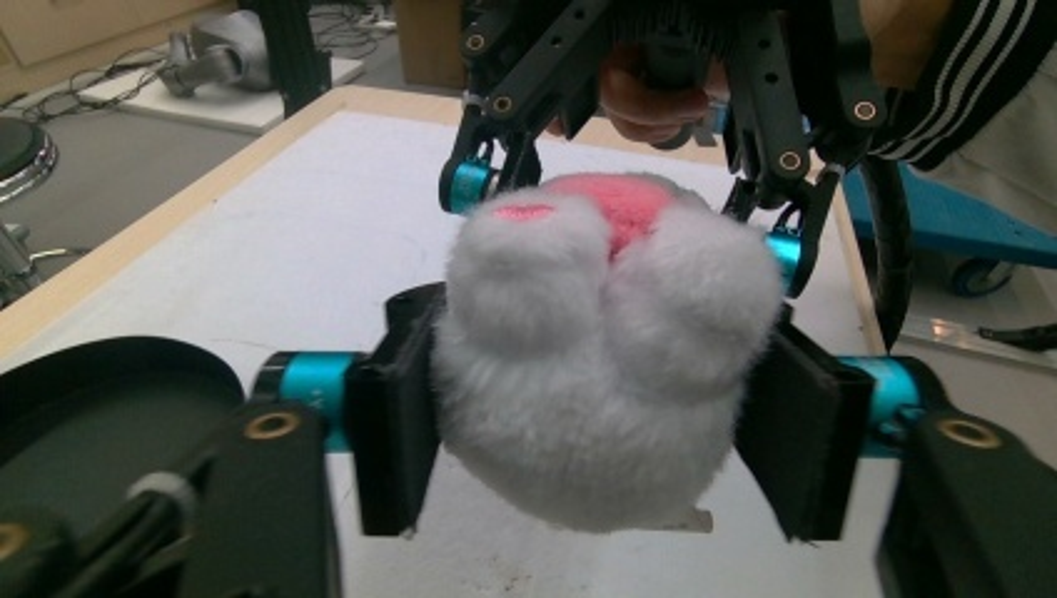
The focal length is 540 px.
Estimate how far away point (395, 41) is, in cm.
265.5
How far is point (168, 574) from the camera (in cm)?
5.6
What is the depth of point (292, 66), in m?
1.261
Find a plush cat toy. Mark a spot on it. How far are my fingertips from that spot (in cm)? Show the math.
Where the fingertips would meet: pixel (574, 334), depth ≈ 11.4 cm
Plush cat toy: pixel (614, 287), depth ≈ 7.5 cm
Forward = object depth - fingertip depth = 7.5 - 11.4 = -3.9 cm
Right of the fingertips ≈ 0.2 cm
Down from the fingertips ≈ -0.9 cm
Straight-line distance = sqrt(forward^2 + right^2 + down^2) = sqrt((-3.9)^2 + 0.2^2 + (-0.9)^2) = 4.0 cm
